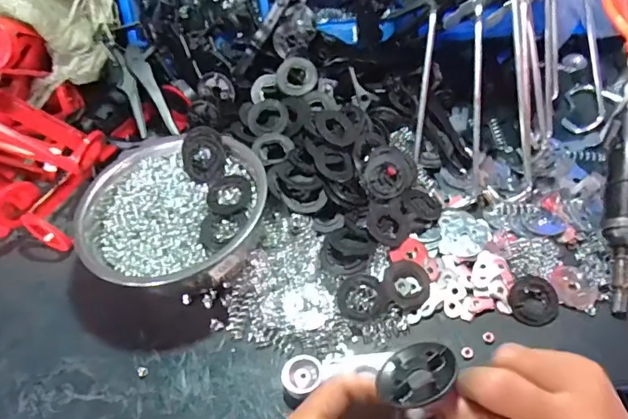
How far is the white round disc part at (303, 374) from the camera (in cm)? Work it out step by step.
Edge pixels: (301, 354), (301, 398)
True size ≈ 4.0 cm
Apparent size = 398 − 354 = 44 px
Focal length ≈ 470 px
Depth = focal length × true size / apparent size = 470 × 4.0 / 44 = 42.7 cm
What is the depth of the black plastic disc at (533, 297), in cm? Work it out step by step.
Edge pixels: (532, 275), (532, 326)
True size ≈ 5.1 cm
Apparent size = 326 − 275 = 51 px
Depth = focal length × true size / apparent size = 470 × 5.1 / 51 = 47.0 cm
